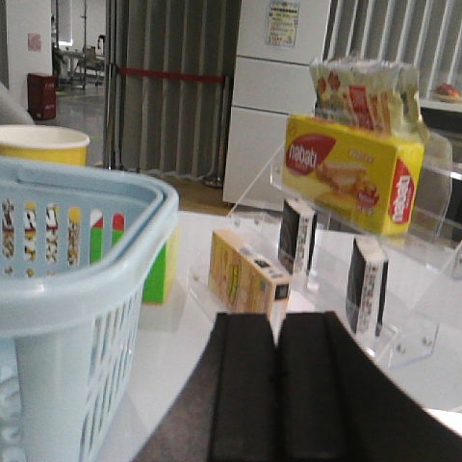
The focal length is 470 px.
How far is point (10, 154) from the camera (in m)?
0.53
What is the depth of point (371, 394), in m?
0.08
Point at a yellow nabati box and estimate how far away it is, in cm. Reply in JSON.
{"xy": [354, 172], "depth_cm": 50.0}
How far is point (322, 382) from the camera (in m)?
0.09
